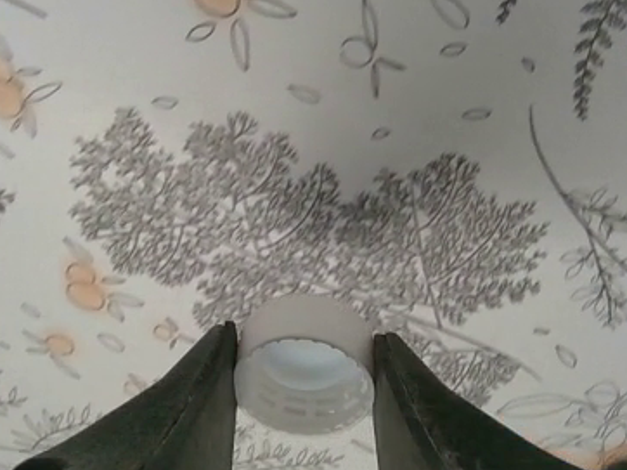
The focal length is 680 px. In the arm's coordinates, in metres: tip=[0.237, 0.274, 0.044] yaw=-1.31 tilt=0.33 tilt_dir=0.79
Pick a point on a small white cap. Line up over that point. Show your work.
Small white cap: at (303, 347)
Going straight down, the gripper lands at: (305, 341)
Gap right in the image ≈ 0.000 m
Gap up in the image ≈ 0.000 m
Image right, in the arm's axes = (cos(yaw), sin(yaw)) = (cos(-1.31), sin(-1.31)) = (0.258, -0.966)
Image up, in the arm's axes = (-sin(yaw), cos(yaw)) = (0.966, 0.258)
Move = gap right × image right + gap up × image up = 0.000 × (0.258, -0.966) + 0.000 × (0.966, 0.258) = (0.000, 0.000) m
New position = tip + move = (0.237, 0.274) + (0.000, 0.000) = (0.237, 0.274) m
Distance to move = √(0.000² + 0.000²) = 0.000 m
Lined up before the move (within 0.02 m)? 0.000 < 0.02, so yes
